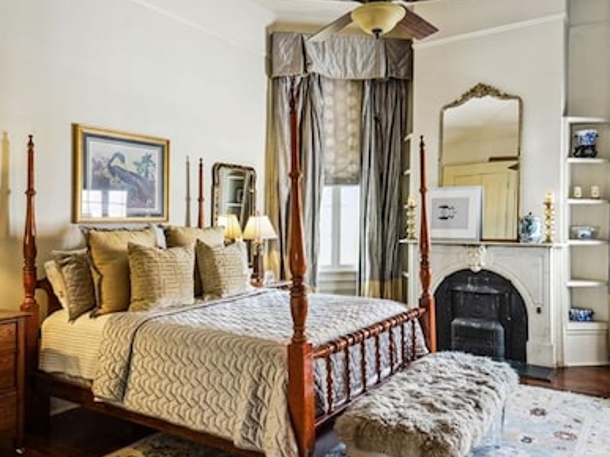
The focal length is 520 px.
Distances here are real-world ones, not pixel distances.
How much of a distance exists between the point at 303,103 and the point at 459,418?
4.13 metres

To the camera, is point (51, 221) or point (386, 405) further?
point (51, 221)

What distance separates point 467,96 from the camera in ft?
16.9

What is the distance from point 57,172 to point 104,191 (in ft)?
1.23

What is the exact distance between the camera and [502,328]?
4.84 metres

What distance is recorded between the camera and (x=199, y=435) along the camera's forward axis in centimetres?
253

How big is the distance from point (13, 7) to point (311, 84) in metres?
2.97

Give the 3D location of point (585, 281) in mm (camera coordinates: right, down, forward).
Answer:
(2609, 496, 4813)

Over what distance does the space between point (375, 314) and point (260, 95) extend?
325 centimetres

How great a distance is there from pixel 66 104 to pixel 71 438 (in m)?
2.27

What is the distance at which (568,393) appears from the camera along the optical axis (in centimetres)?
392

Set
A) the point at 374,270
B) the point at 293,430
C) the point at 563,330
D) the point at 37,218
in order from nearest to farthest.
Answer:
the point at 293,430, the point at 37,218, the point at 563,330, the point at 374,270

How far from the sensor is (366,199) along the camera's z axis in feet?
18.6

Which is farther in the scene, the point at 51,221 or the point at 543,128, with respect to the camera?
the point at 543,128

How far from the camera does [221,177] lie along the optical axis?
5.02 m

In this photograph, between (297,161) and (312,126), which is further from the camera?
(312,126)

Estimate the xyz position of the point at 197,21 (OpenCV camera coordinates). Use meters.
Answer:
(-0.97, -1.87, 4.82)

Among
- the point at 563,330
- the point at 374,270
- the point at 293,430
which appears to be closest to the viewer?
the point at 293,430

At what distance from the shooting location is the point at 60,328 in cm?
314

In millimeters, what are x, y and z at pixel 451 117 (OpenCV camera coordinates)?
(1466, -1103, 5258)

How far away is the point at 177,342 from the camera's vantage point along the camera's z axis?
2.62 m

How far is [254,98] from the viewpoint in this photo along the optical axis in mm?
5520

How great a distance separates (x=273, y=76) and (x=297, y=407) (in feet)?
13.9
